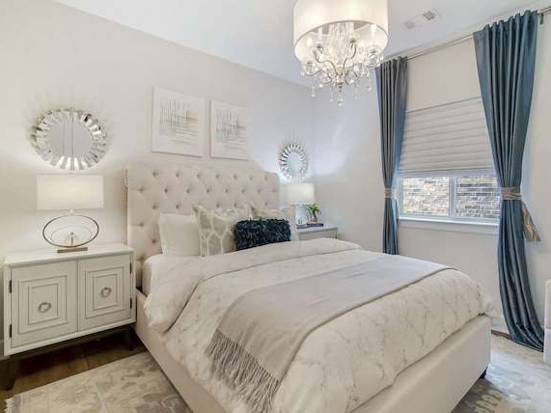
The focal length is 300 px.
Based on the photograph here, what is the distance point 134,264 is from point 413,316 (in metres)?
2.00

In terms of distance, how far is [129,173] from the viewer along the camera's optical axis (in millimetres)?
2549

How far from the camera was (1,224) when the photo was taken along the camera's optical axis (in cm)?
217

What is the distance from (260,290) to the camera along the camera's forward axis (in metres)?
1.46

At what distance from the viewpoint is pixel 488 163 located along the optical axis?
2.75m

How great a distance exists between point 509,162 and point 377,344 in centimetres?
226

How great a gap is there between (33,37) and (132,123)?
88cm

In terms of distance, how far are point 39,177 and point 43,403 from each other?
4.64ft

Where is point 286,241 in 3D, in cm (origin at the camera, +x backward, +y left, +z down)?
(-251, -9, 30)

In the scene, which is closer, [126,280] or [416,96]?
[126,280]

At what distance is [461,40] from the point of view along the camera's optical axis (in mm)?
2854

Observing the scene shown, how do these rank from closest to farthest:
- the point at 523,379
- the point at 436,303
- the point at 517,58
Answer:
1. the point at 436,303
2. the point at 523,379
3. the point at 517,58

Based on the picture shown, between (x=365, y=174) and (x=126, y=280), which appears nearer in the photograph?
(x=126, y=280)

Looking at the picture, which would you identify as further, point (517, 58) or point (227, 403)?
point (517, 58)

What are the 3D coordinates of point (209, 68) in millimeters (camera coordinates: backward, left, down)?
(-3232, 716, -1503)

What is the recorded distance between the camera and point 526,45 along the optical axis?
2.43m

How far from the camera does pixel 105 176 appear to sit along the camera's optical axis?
102 inches

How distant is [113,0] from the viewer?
2.34 meters

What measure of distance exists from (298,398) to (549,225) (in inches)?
105

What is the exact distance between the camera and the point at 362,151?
3.74m

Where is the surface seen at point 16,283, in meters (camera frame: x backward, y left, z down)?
(-1.86, 1.62, 0.48)

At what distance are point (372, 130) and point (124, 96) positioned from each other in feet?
8.94

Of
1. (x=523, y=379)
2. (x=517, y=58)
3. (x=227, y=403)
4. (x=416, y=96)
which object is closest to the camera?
(x=227, y=403)
